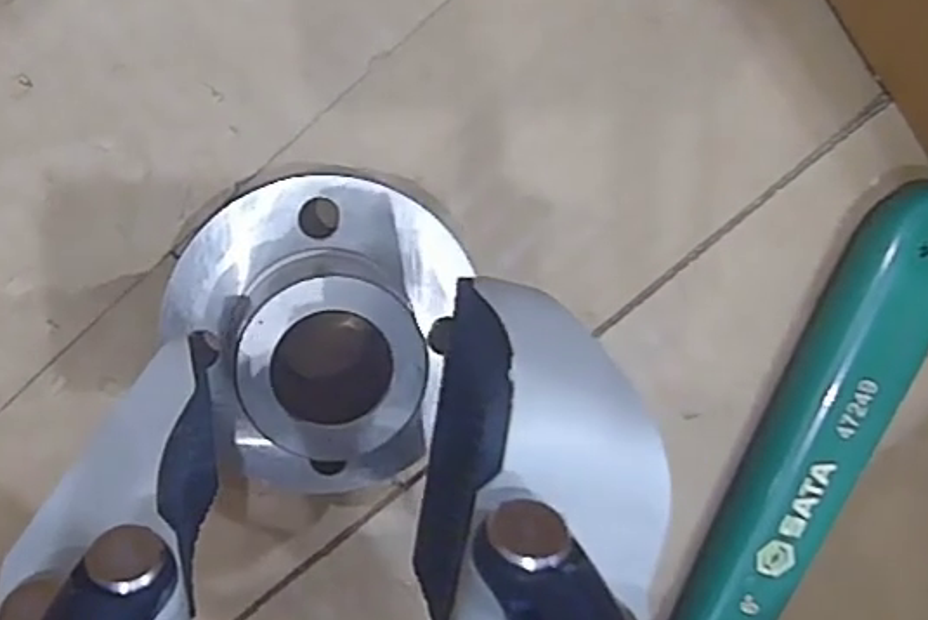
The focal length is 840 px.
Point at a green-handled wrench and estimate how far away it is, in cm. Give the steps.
Pixel: (888, 301)
Edges: (762, 416), (861, 467)
Size in pixels = √((861 - 762)² + (467 - 416)²) = 111 px
Physical size ≈ 2.0 cm
Depth = focal length · physical size / size in pixels = 840 · 2.0 / 111 = 15.1 cm
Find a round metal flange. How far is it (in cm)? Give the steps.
Pixel: (325, 282)
Edges: (267, 484), (344, 174)
Size in pixels = √((344 - 267)² + (484 - 174)²) = 319 px
Physical size ≈ 5.4 cm
Depth = focal length · physical size / size in pixels = 840 · 5.4 / 319 = 14.2 cm
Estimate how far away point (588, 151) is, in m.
0.142
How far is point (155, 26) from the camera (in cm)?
13.0
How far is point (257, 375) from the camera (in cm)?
13.7
